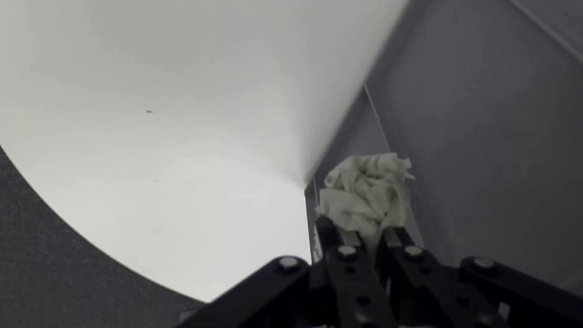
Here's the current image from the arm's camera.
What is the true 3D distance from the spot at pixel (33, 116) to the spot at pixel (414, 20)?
48.9 cm.
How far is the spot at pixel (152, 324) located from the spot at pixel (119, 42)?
240.4 cm.
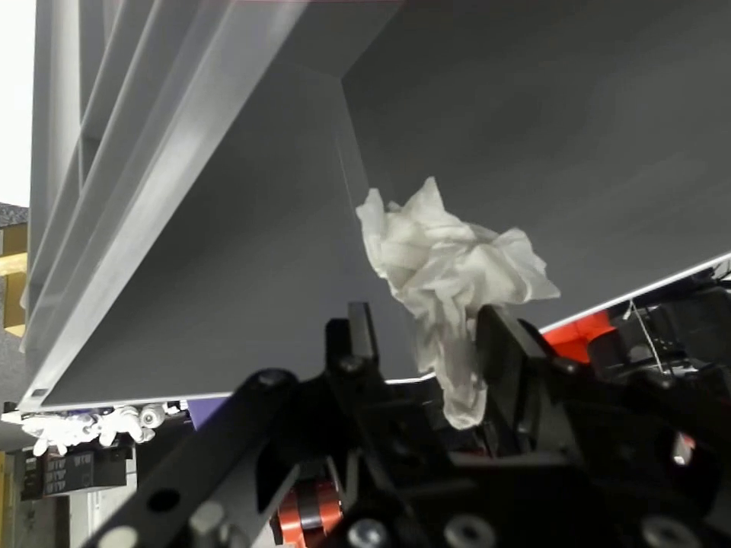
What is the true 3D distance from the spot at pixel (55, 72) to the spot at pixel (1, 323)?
316.5 cm.
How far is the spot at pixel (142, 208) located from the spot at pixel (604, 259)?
37.5 cm.
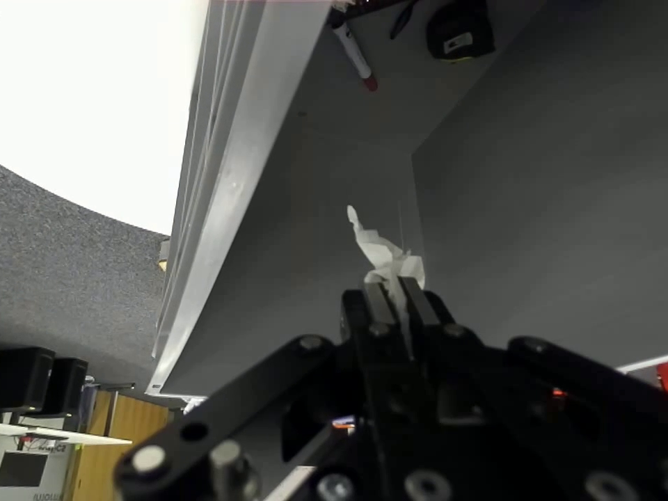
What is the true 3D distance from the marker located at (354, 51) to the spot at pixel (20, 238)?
260.4 cm.
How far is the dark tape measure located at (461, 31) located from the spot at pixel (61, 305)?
365.6 cm.
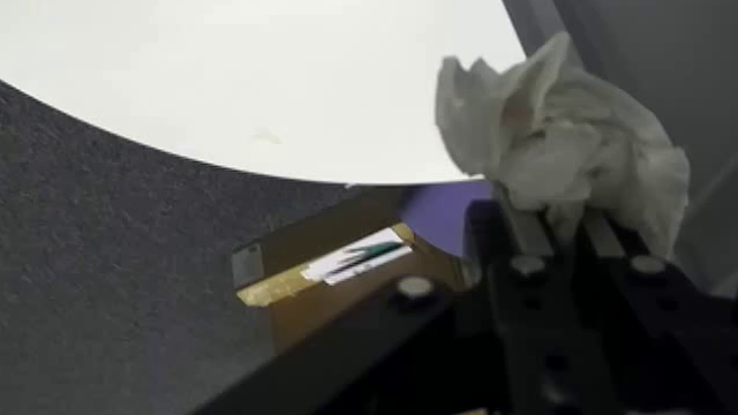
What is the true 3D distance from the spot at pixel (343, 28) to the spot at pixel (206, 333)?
243.1 cm.
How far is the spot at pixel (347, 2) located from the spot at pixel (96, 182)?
156.6 cm.
